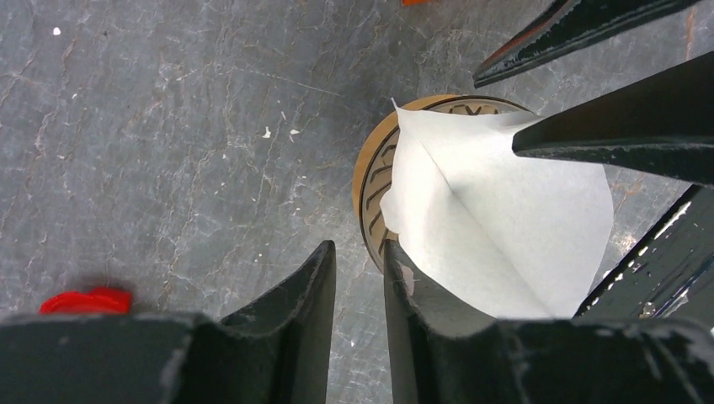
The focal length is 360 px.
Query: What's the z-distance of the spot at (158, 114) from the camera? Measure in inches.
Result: 13.1 inches
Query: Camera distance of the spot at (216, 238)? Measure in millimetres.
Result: 356 millimetres
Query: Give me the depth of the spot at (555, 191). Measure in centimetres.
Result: 15.5 centimetres
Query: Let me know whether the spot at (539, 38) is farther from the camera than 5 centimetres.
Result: Yes
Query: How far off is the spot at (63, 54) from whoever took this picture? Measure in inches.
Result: 12.7 inches
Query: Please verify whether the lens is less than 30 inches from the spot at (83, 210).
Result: Yes
